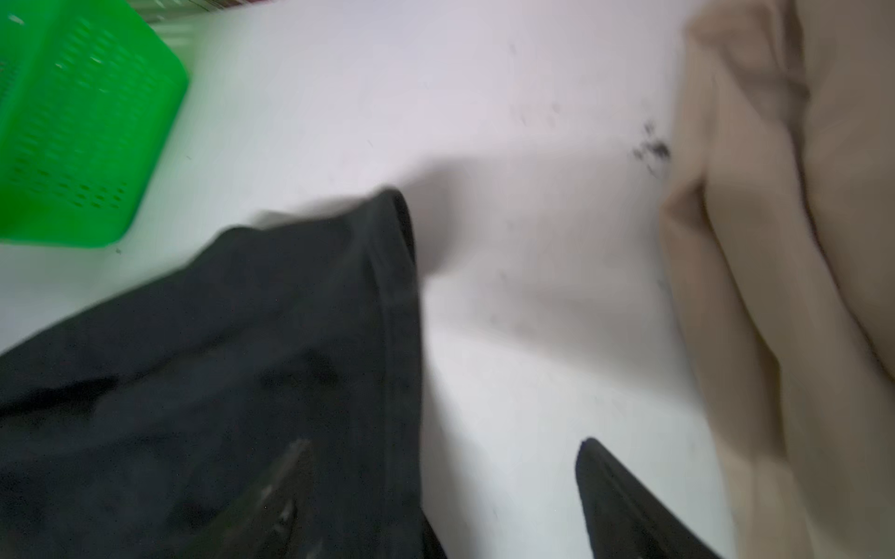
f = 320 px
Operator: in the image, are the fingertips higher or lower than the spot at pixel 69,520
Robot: Higher
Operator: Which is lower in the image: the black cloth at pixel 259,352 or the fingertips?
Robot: The fingertips
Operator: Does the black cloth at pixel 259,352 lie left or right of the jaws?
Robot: Left
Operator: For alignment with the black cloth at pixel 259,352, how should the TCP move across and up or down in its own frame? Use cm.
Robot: Left: 11.6 cm; down: 4.3 cm
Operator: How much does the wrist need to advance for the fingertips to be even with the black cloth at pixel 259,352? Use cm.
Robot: 9.6 cm
